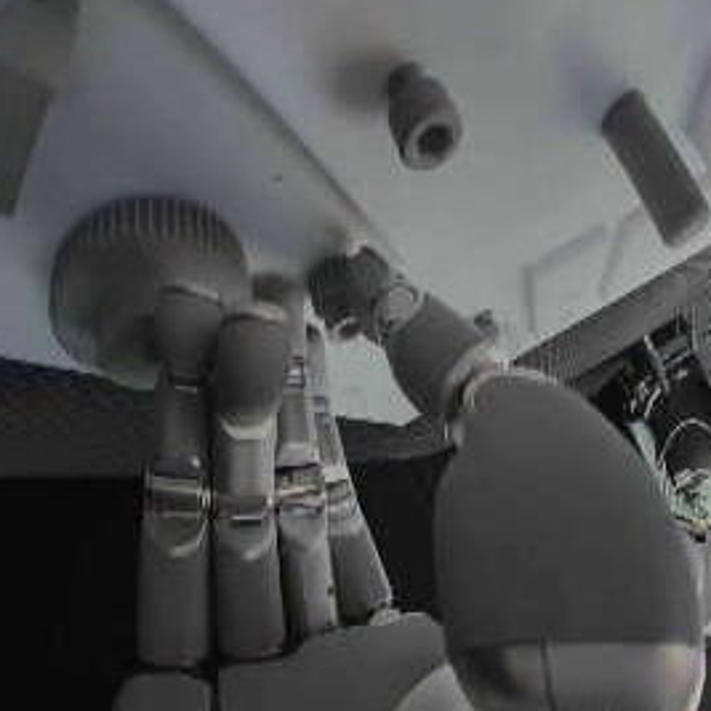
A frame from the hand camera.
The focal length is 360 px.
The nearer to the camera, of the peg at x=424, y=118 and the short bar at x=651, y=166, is the peg.
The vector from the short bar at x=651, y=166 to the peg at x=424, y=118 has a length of 73 millimetres.
